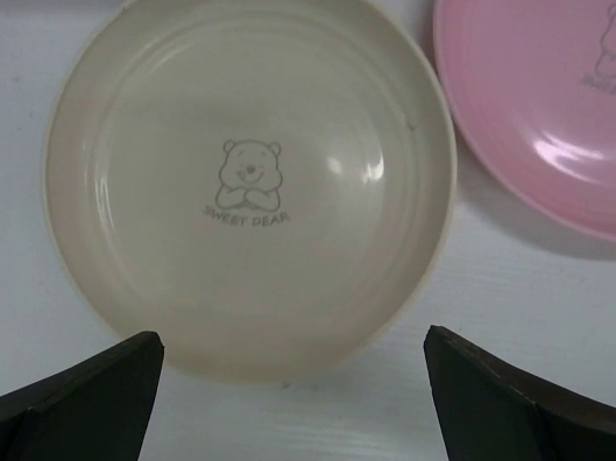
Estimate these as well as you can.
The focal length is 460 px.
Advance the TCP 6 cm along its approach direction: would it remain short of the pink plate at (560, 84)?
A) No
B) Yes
B) Yes
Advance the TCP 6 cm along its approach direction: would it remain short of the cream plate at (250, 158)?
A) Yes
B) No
A) Yes
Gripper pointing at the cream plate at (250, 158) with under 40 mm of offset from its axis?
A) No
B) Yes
B) Yes
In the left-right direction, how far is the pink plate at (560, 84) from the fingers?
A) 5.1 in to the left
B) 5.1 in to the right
B) 5.1 in to the right
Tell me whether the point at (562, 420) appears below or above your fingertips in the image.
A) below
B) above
A) below
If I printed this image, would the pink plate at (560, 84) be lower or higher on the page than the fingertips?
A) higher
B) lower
A) higher
